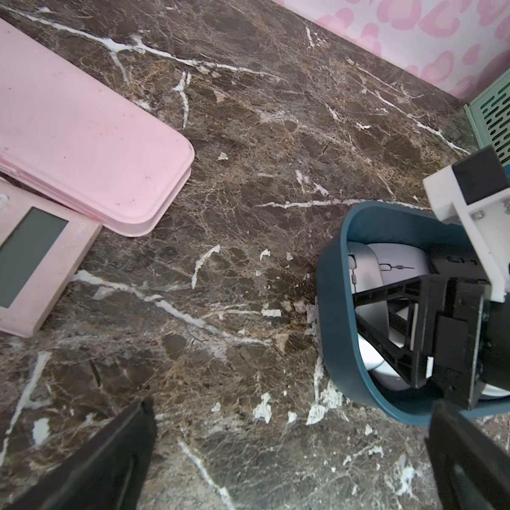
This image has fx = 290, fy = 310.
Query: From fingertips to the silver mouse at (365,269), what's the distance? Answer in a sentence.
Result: The silver mouse at (365,269) lies roughly 7.5 inches from the fingertips.
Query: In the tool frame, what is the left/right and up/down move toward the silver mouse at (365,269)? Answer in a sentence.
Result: The alignment correction needed for the silver mouse at (365,269) in gripper coordinates is 2.8 inches right and 1.8 inches down.
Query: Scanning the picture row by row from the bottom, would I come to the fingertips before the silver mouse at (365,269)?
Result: Yes.
